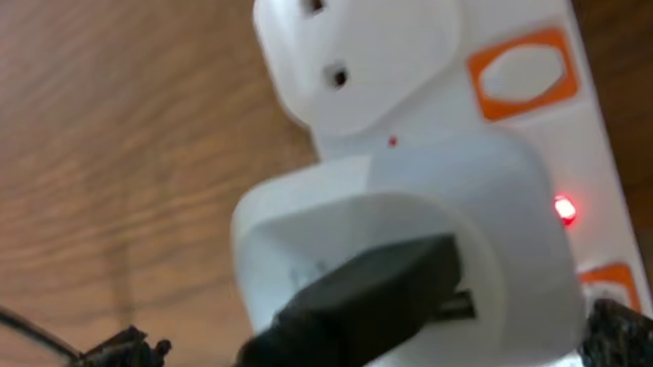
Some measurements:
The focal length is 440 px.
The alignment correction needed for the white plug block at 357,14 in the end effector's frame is zero centimetres right and seven centimetres up.
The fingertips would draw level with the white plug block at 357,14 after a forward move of four centimetres.
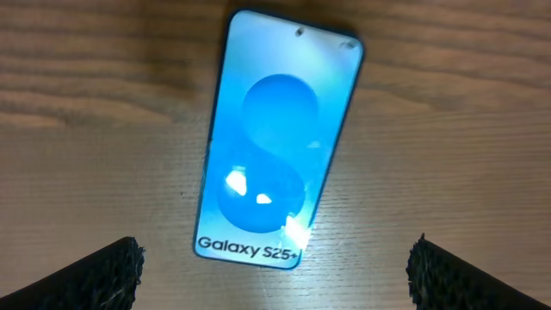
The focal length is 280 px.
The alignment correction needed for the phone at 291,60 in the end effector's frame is one centimetre right and five centimetres up.
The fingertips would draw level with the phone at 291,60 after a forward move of eight centimetres.
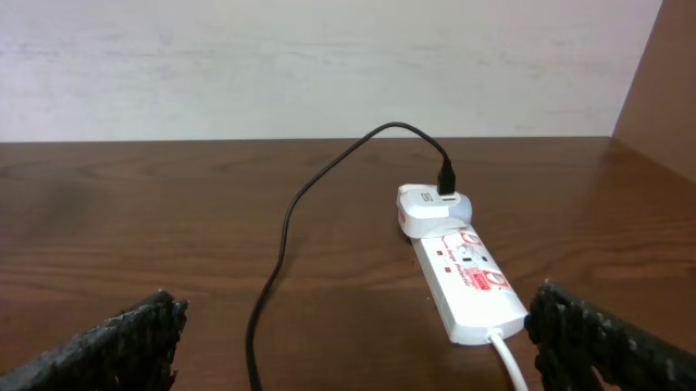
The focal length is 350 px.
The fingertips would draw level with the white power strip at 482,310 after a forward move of fourteen centimetres.
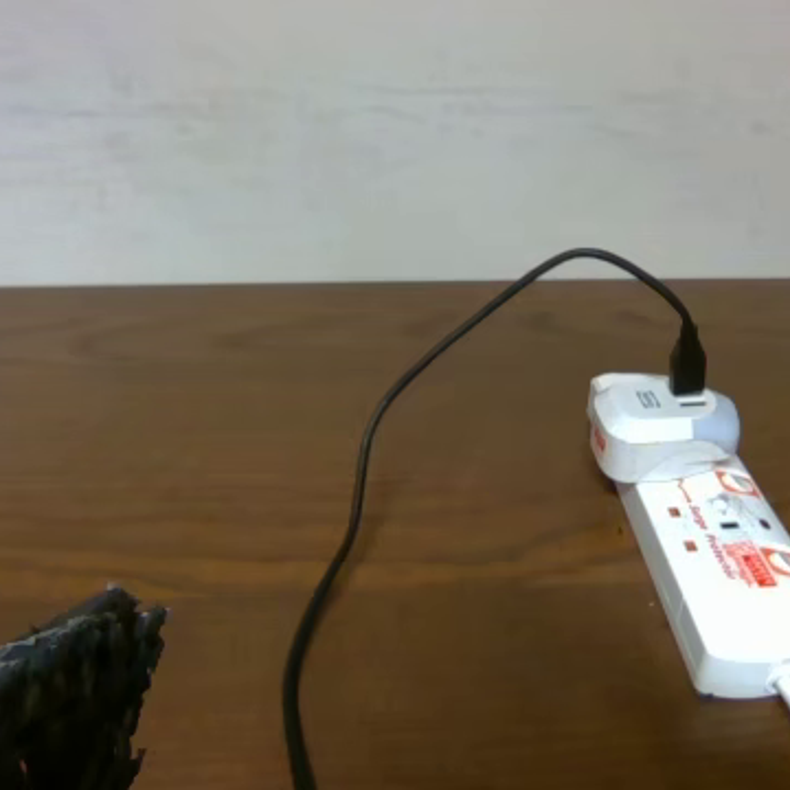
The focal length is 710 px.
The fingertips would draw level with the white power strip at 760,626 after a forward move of fourteen centimetres.
